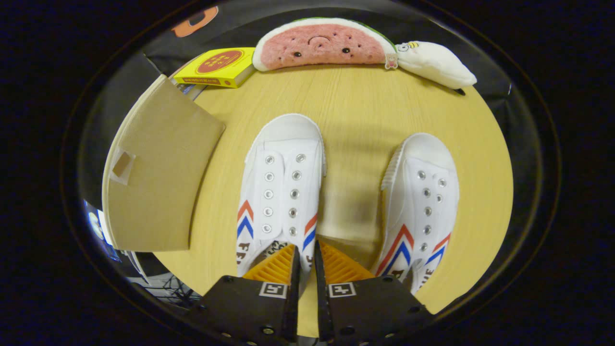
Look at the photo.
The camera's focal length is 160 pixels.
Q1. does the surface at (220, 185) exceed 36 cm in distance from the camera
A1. No

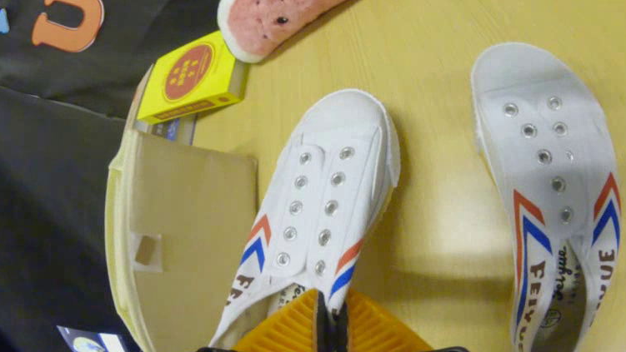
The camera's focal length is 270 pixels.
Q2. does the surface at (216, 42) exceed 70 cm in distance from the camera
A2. No

